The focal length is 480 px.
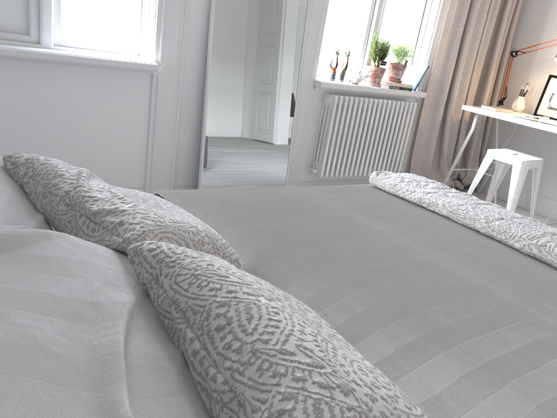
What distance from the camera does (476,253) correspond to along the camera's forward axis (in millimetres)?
1429

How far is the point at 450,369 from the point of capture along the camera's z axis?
81cm

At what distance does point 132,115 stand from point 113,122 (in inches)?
4.4

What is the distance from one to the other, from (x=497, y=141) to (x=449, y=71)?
71 cm

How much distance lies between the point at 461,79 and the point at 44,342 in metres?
4.06

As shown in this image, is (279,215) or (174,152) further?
(174,152)

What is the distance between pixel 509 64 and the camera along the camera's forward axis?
421 centimetres

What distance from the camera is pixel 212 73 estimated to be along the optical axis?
287 centimetres

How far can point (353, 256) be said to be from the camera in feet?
3.72

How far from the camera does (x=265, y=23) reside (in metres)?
2.96

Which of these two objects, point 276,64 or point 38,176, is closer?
point 38,176

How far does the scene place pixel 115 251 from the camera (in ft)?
2.73

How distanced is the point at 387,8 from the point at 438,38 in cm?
51

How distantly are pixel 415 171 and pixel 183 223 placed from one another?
352 cm

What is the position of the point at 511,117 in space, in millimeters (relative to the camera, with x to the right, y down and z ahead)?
(1700, -656, 3519)

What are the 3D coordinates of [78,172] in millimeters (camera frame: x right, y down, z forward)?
(-444, -76, 1069)

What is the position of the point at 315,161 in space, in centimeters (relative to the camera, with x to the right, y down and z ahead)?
(27, -34, 359)

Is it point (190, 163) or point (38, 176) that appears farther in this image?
point (190, 163)

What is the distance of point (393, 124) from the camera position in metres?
3.75

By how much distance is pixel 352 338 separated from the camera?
880mm

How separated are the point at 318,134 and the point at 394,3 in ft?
3.81

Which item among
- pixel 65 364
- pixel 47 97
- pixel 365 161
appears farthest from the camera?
pixel 365 161

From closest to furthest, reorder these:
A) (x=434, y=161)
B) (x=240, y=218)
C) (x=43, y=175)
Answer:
(x=43, y=175) < (x=240, y=218) < (x=434, y=161)
